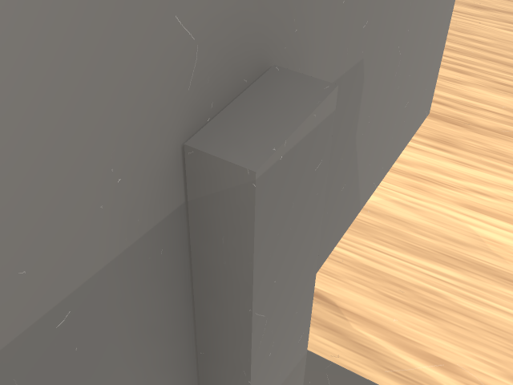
point column 453, row 16 camera range: 0.89 m
distance camera to point column 345, row 192: 0.38 m
Euclidean point column 292, row 371–point column 321, row 248: 0.09 m
distance between point column 425, row 132 and point column 85, row 200: 0.56 m
distance from camera to point column 425, row 132: 0.69 m
proximity winner point column 292, row 371 vs point column 321, row 248: Point column 292, row 371
